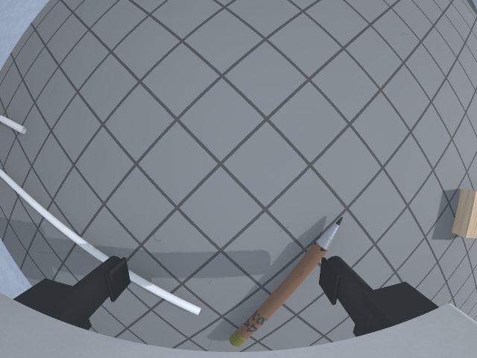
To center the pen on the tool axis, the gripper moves 3.6 centimeters to the right and 1.5 centimeters down.
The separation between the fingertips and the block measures 18.8 centimeters.
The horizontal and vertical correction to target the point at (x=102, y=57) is 8.2 centimeters to the left and 12.9 centimeters up.
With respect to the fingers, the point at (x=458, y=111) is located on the right.
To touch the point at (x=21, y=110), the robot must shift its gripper 16.9 centimeters to the left, 10.5 centimeters up and 2.0 centimeters forward.
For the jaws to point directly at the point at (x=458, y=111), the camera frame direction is up.
